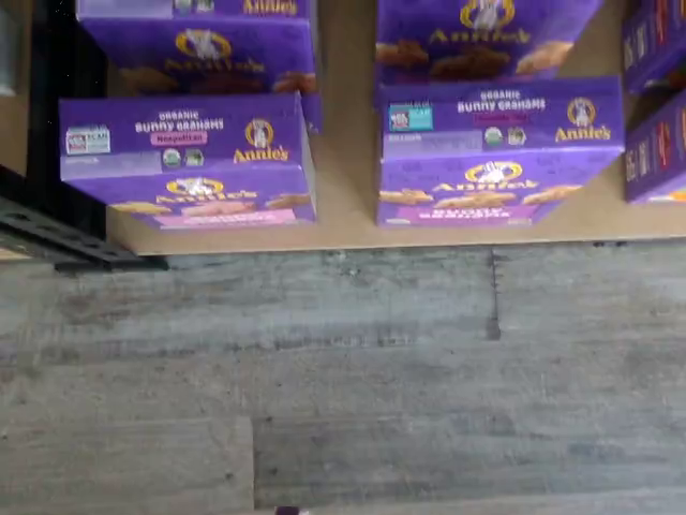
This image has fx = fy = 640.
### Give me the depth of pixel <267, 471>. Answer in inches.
About 23.8 in.

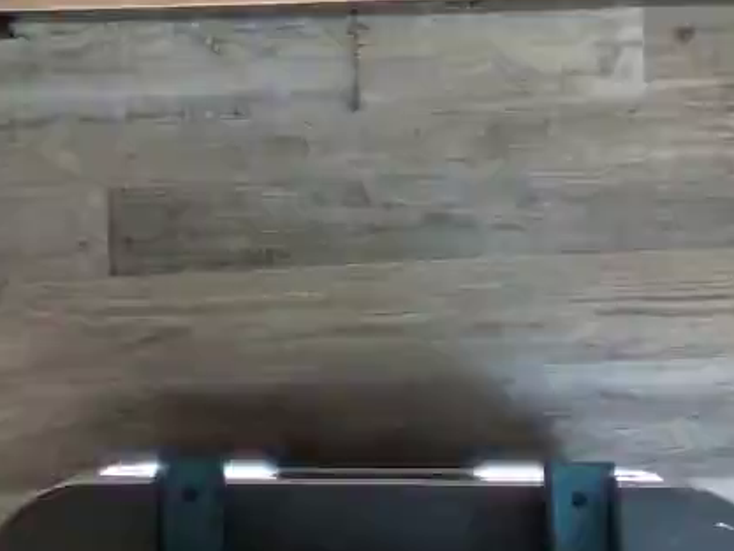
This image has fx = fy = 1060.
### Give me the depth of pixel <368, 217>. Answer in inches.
About 39.1 in.

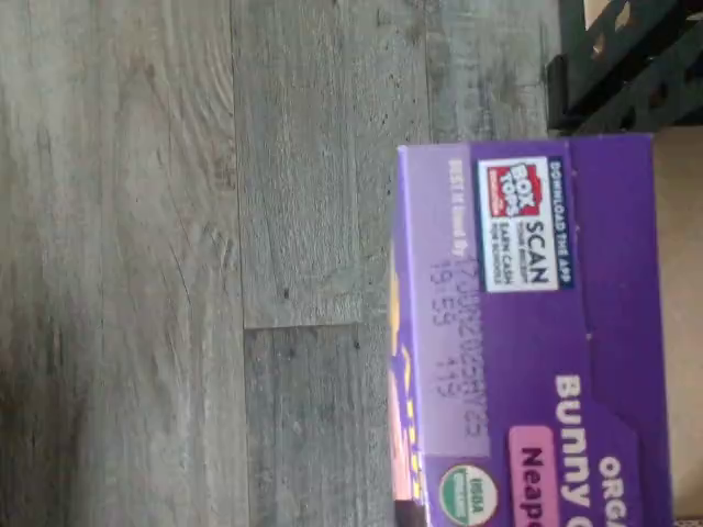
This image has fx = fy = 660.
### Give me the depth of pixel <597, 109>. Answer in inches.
About 16.5 in.

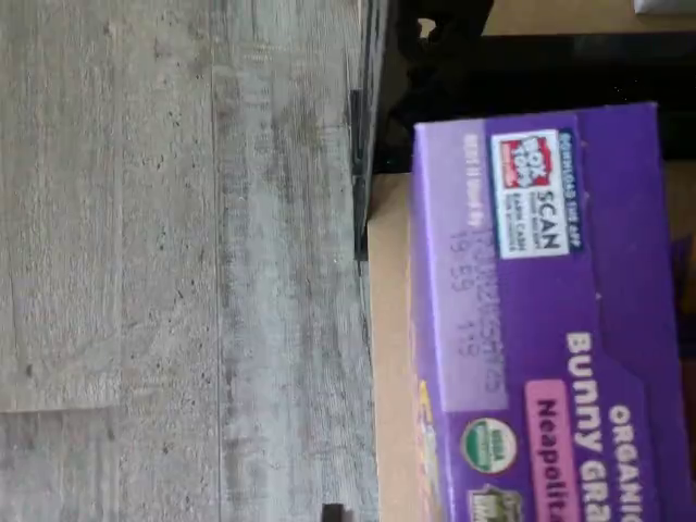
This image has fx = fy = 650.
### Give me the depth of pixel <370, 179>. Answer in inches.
About 10.6 in.

